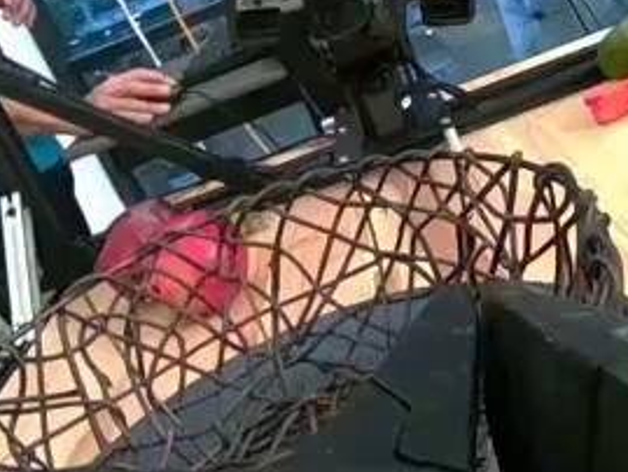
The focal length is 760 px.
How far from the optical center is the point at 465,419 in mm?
67

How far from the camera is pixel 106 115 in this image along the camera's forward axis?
2.496 ft

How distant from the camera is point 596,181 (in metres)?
0.528

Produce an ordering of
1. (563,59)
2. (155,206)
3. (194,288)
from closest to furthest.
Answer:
(194,288) < (155,206) < (563,59)

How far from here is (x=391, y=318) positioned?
0.468 meters

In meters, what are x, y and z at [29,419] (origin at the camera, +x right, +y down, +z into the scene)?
(-0.195, 0.126, 0.560)

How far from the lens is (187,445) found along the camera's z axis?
44.9 cm

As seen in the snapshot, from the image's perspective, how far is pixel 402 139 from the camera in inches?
28.66

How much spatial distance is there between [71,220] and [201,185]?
0.138 m

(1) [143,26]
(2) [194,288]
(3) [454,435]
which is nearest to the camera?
(3) [454,435]

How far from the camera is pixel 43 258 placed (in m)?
0.792

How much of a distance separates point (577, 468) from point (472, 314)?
0.032m

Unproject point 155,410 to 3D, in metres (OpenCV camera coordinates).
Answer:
(-0.096, 0.106, 0.490)

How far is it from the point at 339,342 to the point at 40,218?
42.8 centimetres

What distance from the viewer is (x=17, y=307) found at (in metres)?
0.736

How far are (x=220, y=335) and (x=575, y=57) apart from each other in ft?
1.533

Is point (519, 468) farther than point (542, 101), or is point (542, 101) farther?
point (542, 101)

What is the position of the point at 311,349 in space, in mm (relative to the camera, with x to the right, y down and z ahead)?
(0, 69, 476)

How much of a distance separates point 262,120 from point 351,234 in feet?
1.824

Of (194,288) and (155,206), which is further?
(155,206)

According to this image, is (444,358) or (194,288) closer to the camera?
(444,358)

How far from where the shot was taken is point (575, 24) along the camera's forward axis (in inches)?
134.74

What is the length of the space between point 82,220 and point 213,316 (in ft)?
1.105
